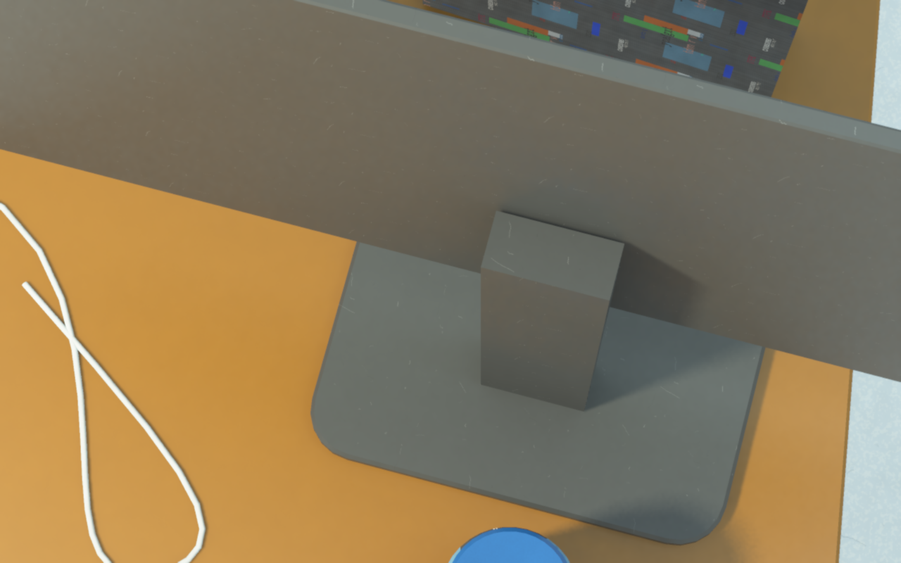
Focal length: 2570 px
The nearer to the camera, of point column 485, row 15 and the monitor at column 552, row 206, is the monitor at column 552, row 206.
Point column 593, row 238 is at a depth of 1.1 m.
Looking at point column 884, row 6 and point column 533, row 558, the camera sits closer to point column 533, row 558.
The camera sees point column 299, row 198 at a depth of 1.1 m.
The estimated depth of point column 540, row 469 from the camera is 1.3 m.
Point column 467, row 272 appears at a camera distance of 1.3 m.
